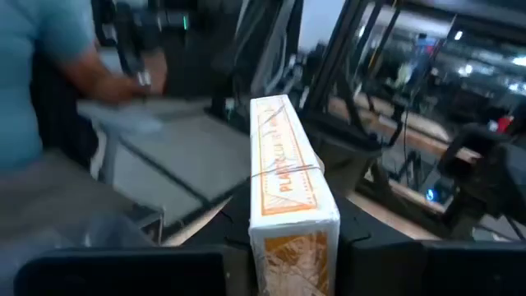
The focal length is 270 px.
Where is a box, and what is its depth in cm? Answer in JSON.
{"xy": [294, 215], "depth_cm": 6.2}
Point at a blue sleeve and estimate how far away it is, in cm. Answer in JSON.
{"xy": [66, 38], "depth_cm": 62.8}
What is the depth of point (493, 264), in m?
0.034
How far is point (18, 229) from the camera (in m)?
0.431
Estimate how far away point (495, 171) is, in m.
0.245
